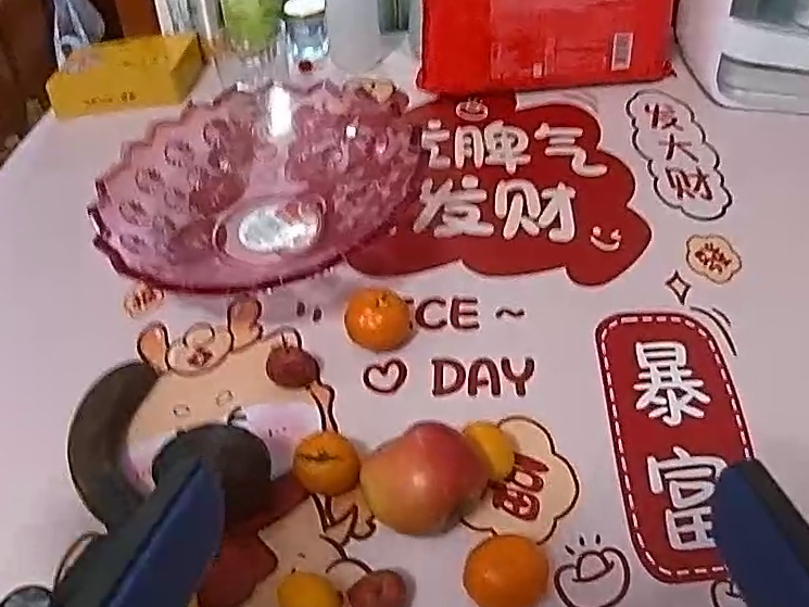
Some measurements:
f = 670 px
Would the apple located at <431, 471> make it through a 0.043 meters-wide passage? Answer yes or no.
No.
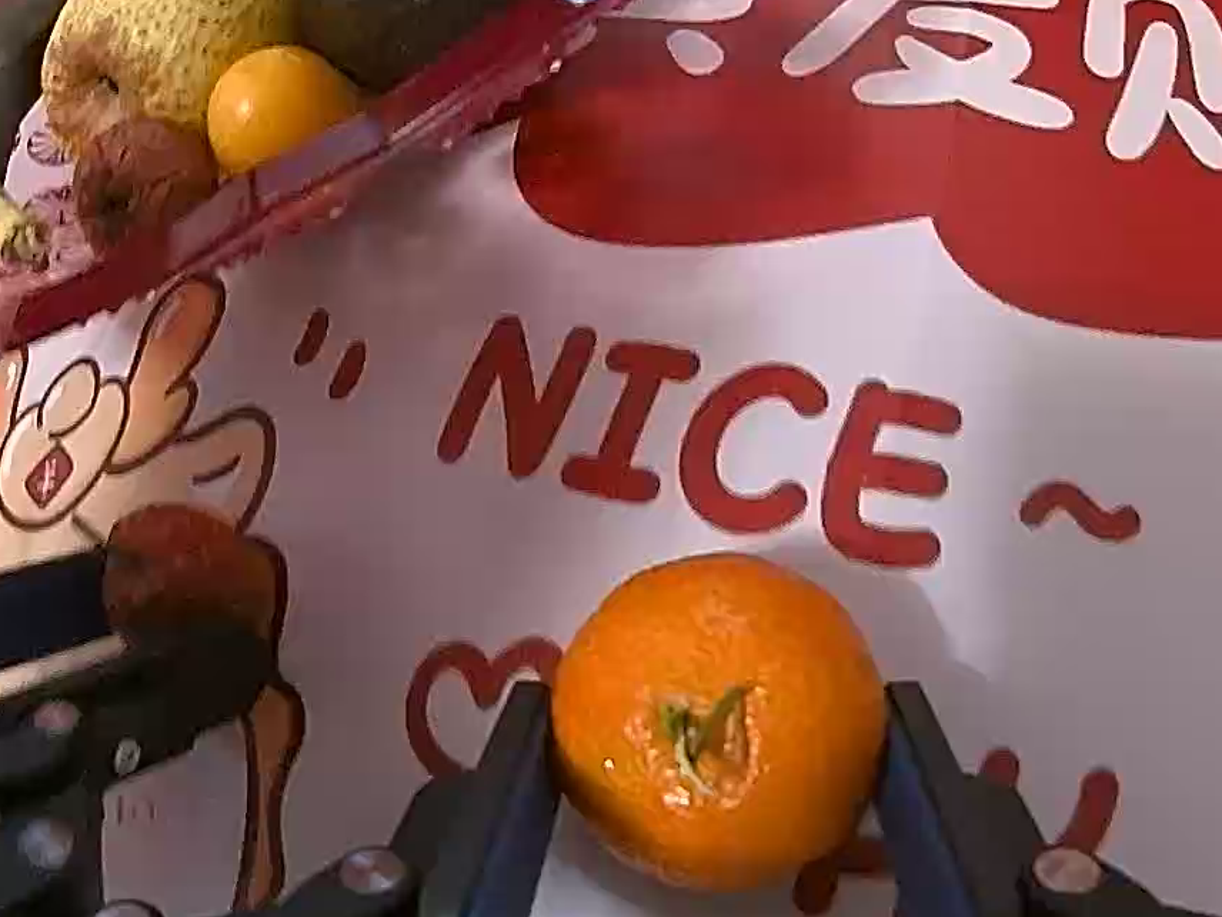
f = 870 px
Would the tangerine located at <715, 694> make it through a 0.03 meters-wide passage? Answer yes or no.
No.
